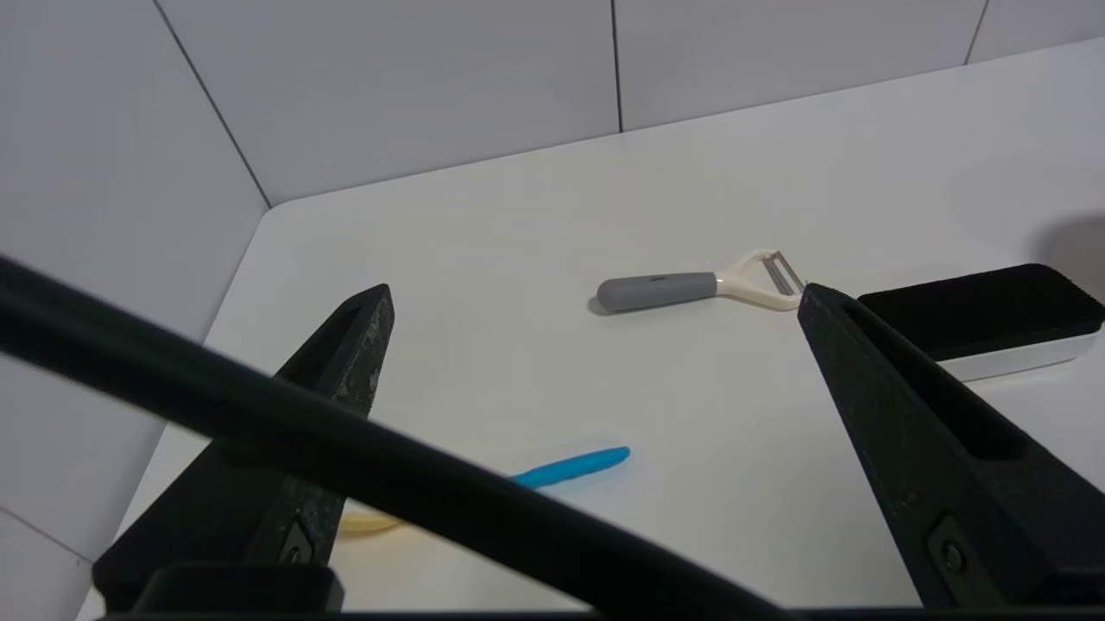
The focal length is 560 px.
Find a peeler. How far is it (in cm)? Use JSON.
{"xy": [639, 291], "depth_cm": 39.3}
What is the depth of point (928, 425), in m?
0.081
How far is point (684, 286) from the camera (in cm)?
39.4
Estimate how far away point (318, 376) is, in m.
0.087
